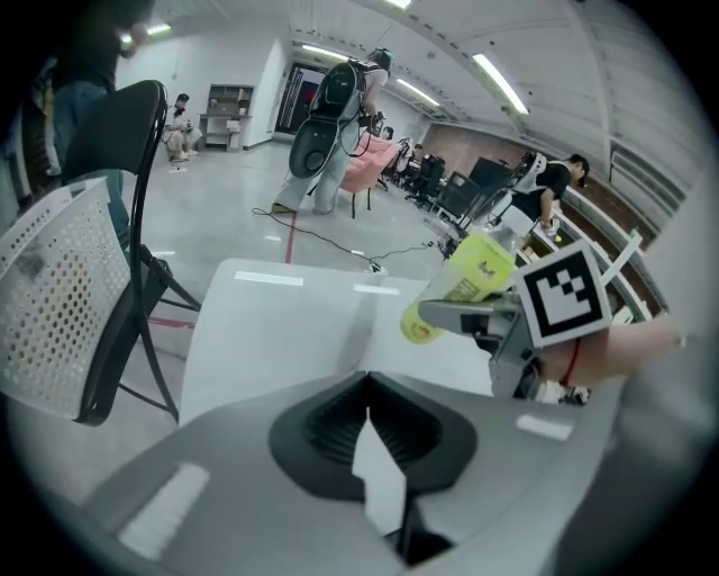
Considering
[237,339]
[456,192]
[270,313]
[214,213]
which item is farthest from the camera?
[456,192]

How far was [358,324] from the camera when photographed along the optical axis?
328 mm

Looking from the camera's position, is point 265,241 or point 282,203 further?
point 282,203

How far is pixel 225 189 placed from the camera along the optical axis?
123.7cm

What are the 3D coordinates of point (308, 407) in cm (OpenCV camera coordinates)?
(-2.6, 5.4, 6.5)

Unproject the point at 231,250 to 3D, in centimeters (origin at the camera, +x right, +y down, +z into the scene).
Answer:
(-78.9, -22.5, 84.0)

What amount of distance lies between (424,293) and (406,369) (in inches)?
6.32

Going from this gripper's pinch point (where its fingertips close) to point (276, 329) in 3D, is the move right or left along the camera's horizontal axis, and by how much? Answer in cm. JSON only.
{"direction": "left", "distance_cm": 15.3}

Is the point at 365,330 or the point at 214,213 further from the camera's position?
the point at 214,213

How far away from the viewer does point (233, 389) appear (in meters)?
0.17

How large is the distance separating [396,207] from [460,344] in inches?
105.73

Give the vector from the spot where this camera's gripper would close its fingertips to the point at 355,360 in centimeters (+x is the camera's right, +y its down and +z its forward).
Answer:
(-2.5, 7.0, 16.5)

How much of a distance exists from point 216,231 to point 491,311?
55.01 inches

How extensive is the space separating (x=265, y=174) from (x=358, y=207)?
1.31m

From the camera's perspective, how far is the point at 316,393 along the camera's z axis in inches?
2.87

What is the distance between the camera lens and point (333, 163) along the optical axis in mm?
1173

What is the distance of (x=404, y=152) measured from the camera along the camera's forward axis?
9.116 feet

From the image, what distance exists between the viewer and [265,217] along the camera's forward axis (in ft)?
3.82

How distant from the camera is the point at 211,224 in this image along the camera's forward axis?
0.91m

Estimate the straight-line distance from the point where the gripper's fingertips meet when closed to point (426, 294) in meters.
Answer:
0.15

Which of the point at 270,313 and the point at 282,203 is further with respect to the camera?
the point at 282,203

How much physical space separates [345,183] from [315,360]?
1.67 metres

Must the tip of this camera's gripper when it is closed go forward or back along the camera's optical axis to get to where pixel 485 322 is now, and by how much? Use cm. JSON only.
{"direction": "forward", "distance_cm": 3.6}

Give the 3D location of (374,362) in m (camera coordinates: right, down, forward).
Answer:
(0.017, 0.133, 0.286)

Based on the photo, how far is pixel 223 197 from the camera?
114.7 centimetres

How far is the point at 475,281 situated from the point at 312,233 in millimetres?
1267

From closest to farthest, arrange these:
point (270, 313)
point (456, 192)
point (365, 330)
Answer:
point (270, 313), point (365, 330), point (456, 192)
